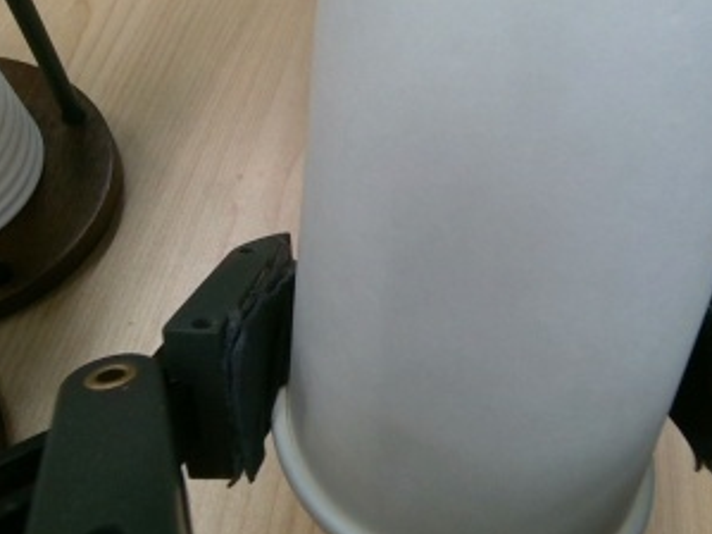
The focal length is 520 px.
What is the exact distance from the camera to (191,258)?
189 millimetres

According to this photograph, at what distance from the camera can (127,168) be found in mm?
203

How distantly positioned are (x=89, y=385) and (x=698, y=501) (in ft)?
0.626

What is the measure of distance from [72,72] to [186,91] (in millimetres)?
45

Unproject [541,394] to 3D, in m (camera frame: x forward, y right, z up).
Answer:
(0.061, 0.023, -0.016)

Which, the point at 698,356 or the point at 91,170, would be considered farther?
the point at 91,170

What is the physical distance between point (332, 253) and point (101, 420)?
0.109 feet

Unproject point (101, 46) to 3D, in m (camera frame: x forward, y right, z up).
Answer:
(0.229, -0.108, 0.094)

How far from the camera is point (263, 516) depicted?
15.6 centimetres

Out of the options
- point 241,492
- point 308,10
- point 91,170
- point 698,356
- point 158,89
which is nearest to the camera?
point 698,356

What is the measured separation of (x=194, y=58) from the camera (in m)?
0.230

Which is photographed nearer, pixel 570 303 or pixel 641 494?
pixel 570 303

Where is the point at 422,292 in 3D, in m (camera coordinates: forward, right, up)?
(0.060, 0.008, -0.003)

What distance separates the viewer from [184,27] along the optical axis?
238mm

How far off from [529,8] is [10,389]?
0.180 metres

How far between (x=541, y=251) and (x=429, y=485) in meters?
0.036

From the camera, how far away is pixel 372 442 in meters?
0.071

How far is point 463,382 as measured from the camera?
0.205 feet

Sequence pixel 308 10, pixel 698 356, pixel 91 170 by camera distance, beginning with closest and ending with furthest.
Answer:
1. pixel 698 356
2. pixel 91 170
3. pixel 308 10

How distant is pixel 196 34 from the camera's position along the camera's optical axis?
237mm

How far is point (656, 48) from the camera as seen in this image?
46mm

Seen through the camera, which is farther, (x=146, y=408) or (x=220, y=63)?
(x=220, y=63)
